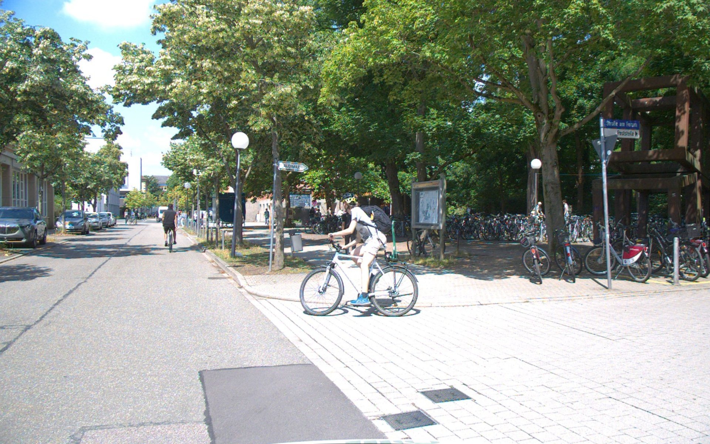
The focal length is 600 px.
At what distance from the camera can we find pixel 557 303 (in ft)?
30.1

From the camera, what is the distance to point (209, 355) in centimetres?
656

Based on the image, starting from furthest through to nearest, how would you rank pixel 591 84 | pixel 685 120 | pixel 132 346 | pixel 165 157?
pixel 165 157 > pixel 591 84 > pixel 685 120 > pixel 132 346

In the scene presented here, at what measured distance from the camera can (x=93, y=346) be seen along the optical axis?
22.3ft

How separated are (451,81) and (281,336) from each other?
34.7ft

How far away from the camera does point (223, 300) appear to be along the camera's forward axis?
10.6 m

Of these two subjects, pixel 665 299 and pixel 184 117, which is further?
pixel 184 117

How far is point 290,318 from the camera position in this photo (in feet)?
29.1

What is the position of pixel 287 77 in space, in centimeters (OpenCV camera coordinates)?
(-176, -321, 1430)

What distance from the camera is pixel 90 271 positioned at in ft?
51.4

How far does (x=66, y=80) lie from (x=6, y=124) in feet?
7.29

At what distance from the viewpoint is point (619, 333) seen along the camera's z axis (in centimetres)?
716

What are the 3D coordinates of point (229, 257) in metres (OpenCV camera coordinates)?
(-4.20, 1.20, 19.11)

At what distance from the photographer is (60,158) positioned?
99.9 ft

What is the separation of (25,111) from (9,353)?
13910 mm

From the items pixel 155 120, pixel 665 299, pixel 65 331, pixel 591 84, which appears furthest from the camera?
pixel 591 84

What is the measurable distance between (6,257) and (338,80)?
14.5 m

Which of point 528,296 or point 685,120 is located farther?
point 685,120

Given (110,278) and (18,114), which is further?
(18,114)

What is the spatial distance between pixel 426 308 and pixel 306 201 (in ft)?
208

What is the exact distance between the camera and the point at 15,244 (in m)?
24.2

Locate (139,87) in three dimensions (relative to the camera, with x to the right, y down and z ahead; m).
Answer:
(-7.53, -4.24, 20.31)

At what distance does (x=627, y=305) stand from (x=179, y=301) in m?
7.27
